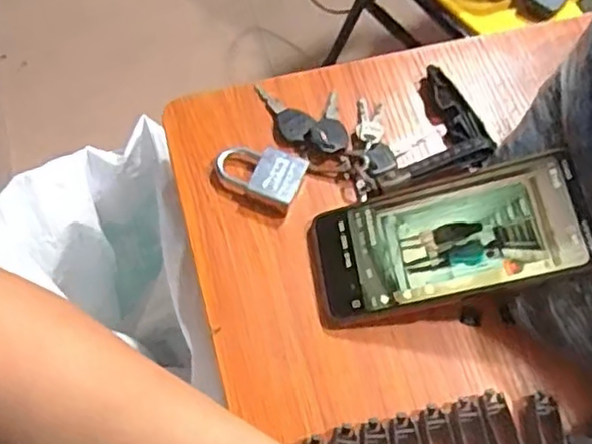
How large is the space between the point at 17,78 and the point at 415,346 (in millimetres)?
1080

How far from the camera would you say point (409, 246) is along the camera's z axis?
0.43 m

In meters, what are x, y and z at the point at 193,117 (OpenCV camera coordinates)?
(-0.078, -0.077, 0.490)

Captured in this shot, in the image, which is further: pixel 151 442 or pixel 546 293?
pixel 546 293

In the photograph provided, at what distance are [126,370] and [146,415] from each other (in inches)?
1.05

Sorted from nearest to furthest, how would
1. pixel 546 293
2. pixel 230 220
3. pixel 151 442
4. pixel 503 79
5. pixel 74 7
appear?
1. pixel 151 442
2. pixel 546 293
3. pixel 230 220
4. pixel 503 79
5. pixel 74 7

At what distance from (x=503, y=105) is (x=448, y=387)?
0.23 m

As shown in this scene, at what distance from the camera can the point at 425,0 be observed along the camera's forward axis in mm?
999

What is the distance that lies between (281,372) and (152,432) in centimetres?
14.7

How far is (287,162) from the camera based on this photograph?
0.46m

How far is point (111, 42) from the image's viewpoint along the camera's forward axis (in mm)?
1272

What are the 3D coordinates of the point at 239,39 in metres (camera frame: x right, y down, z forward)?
(-0.112, -0.346, 1.271)

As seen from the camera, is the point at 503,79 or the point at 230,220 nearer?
the point at 230,220

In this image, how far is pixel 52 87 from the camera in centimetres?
126.3

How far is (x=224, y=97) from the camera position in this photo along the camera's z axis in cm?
50.0

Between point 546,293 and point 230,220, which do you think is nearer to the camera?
point 546,293

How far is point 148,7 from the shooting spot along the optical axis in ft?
4.28

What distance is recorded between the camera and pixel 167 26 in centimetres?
128.3

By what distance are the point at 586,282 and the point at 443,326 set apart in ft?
0.29

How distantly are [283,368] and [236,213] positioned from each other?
0.11 m

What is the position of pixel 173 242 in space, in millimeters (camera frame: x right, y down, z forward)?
(-98, 16, 517)

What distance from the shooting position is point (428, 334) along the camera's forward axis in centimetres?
43.4

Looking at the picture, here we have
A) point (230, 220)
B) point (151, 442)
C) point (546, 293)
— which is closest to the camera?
point (151, 442)
